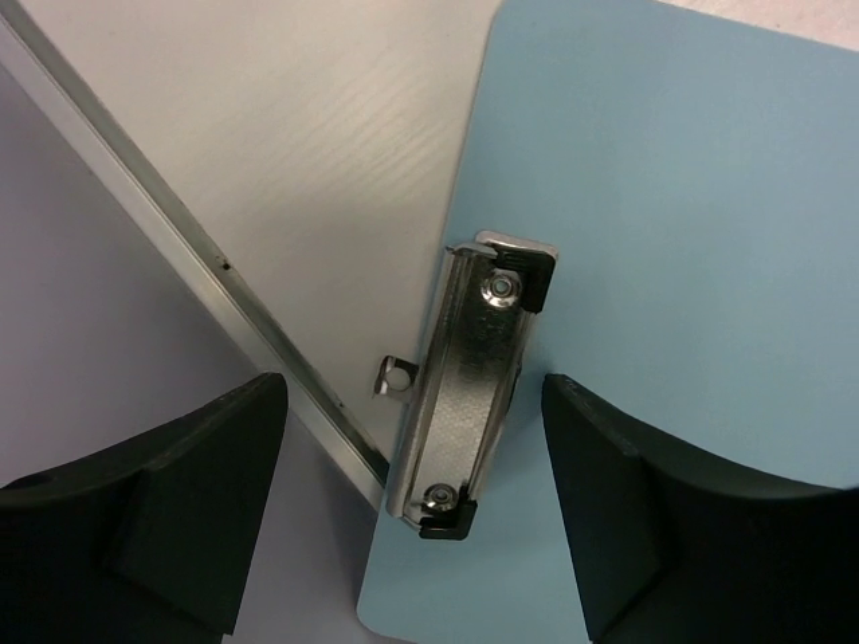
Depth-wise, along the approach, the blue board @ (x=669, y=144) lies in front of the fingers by 3.0 centimetres.
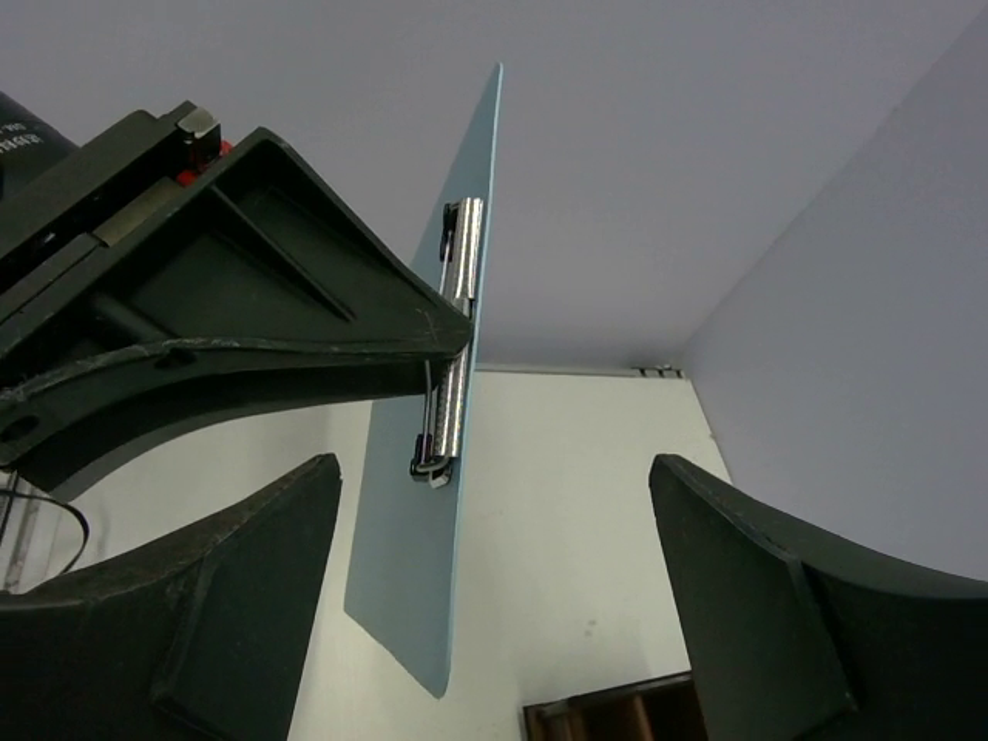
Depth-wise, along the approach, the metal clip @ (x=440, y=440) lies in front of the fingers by 1.8 centimetres.
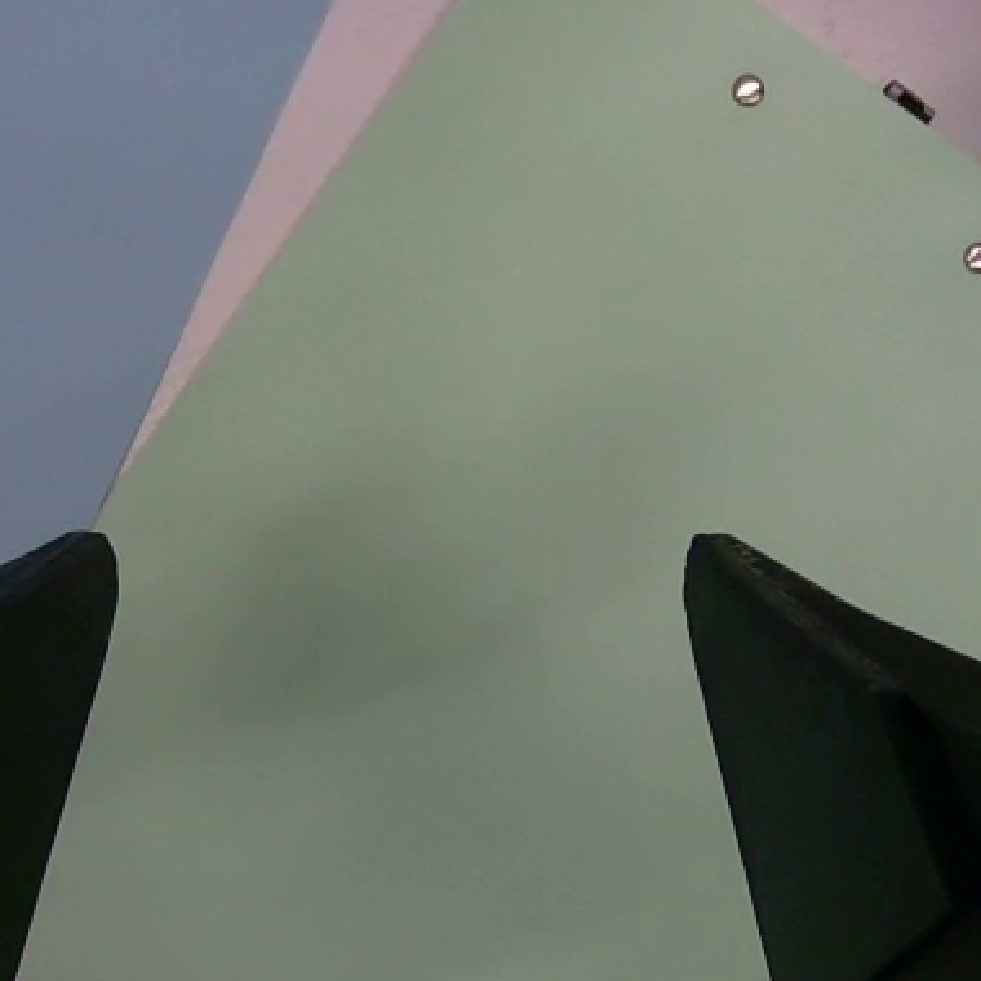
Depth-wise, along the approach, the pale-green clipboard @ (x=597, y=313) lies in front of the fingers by 10.8 centimetres.
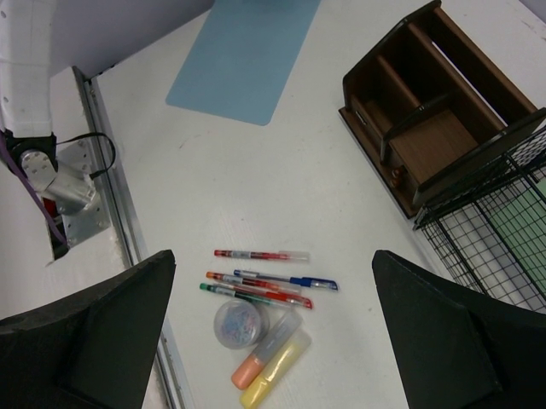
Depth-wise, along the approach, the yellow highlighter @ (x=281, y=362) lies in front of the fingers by 5.4 centimetres.
